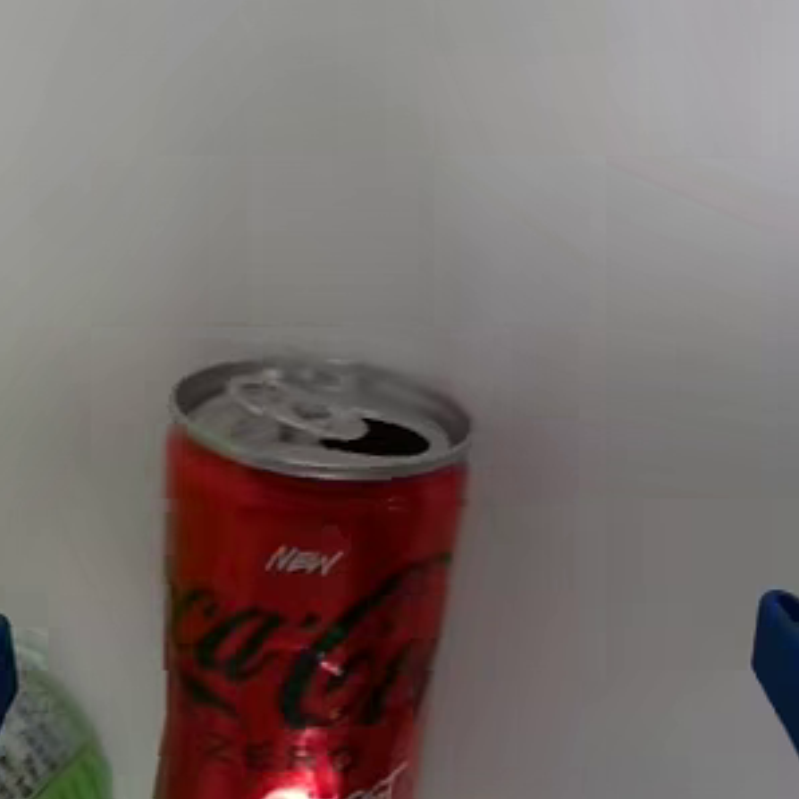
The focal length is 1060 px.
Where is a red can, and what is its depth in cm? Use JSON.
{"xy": [309, 660], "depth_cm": 16.6}
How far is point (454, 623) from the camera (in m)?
0.216
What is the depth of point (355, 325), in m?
0.207
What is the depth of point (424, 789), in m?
0.227
